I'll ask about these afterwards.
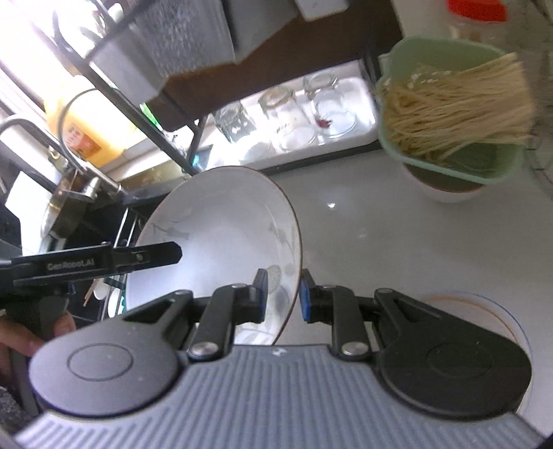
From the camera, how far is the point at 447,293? 7.1 inches.
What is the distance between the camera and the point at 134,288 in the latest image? 7.4 inches.
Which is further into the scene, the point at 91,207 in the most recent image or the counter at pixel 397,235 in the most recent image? The point at 91,207 in the most recent image.
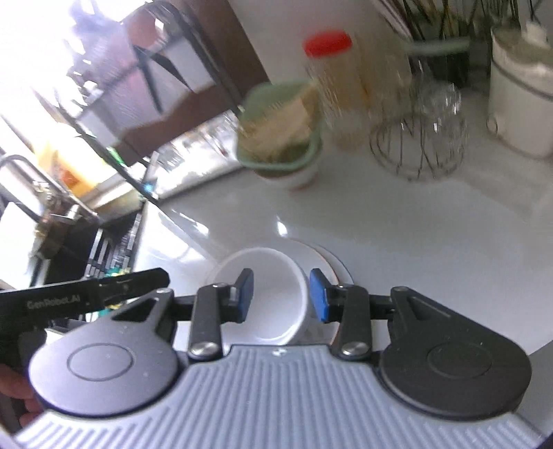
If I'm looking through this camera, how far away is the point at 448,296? 9.6 inches.
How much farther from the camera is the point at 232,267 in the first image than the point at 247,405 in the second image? 5.6 inches.
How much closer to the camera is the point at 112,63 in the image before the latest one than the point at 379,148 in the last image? 7.1 inches.
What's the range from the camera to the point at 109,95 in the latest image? 13.1 inches.
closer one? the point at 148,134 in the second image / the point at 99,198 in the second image The point at 148,134 in the second image.
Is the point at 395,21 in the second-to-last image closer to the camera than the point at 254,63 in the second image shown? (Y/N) Y.
